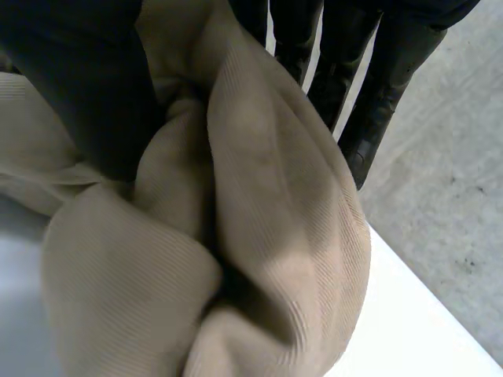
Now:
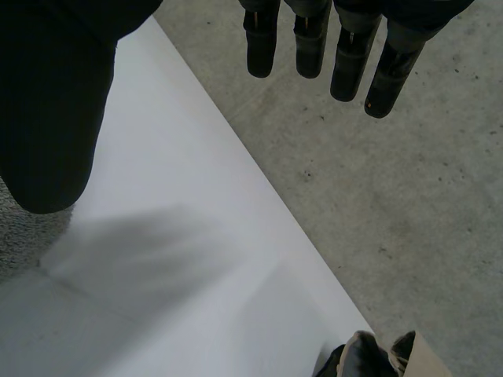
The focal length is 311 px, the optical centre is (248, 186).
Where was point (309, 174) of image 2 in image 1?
[472, 263]
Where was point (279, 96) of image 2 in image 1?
[413, 168]
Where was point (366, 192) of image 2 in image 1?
out of view
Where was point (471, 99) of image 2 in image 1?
out of view
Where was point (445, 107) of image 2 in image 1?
out of view
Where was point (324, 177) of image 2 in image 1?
[499, 266]
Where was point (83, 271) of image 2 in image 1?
out of view
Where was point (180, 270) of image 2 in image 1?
out of view
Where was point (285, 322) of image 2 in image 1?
out of view
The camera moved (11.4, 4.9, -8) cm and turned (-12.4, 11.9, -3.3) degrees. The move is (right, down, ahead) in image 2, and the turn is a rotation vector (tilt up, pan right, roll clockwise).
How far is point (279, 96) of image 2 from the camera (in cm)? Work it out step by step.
Same point in image 1: (413, 168)
Lens distortion: small
Without the rotation = (413, 168) rotated by (12.4, -11.9, 3.3) degrees = (344, 110)
Disparity in x = 344 - 279 = 65 px
Pixels from centre = 344 - 248 = 96 px
Depth = (focal length × move right - pixels from centre × move ahead) / disparity = (311 × 11.4 - 96 × (-8)) / 65 = (3545.4 - (-768)) / 65 = 4313.4 / 65 = 66.4 cm
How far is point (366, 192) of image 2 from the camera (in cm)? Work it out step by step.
Same point in image 1: out of view, so can't triangulate
Depth ≈ 59.6 cm
